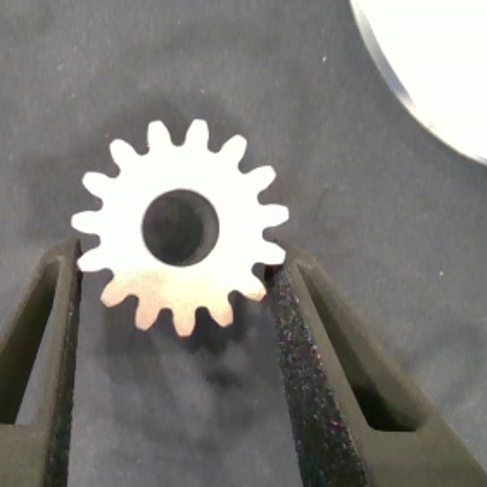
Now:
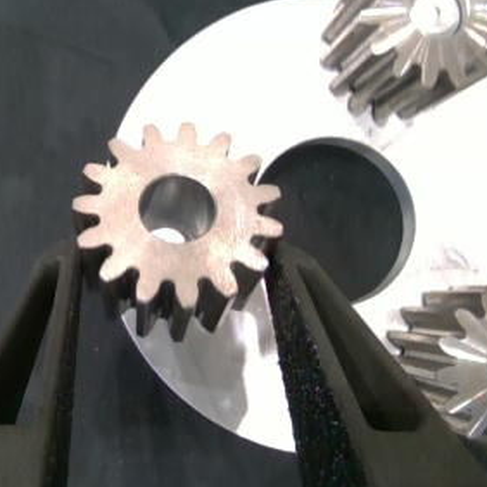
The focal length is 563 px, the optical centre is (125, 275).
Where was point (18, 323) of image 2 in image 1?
on the gripper
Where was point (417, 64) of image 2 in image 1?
out of view
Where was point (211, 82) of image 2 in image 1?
out of view
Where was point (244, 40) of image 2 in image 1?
out of view
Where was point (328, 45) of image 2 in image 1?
out of view
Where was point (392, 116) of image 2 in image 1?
out of view
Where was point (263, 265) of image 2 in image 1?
on the gripper
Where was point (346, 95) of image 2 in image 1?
out of view
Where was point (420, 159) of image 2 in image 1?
out of view
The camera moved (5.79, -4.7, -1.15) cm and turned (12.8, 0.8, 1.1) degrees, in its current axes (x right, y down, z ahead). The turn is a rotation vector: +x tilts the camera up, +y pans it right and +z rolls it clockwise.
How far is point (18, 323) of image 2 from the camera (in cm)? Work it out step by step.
Match in image 1: it moves with the camera, so can't triangulate
Depth by eye ≈ 9.3 cm
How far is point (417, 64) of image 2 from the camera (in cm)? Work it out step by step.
Match in image 1: out of view, so can't triangulate
Depth by eye ≈ 14.6 cm
